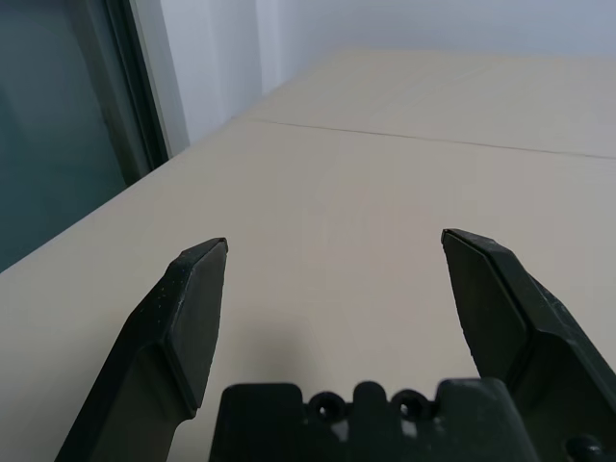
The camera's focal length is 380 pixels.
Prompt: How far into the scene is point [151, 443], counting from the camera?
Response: 7.7 cm

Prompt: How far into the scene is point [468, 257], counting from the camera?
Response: 10.8 cm

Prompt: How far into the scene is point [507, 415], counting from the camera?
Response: 5.9 cm

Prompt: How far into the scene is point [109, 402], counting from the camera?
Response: 6.6 cm

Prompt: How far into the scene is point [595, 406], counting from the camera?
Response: 6.7 cm

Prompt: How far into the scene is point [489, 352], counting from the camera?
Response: 9.3 cm

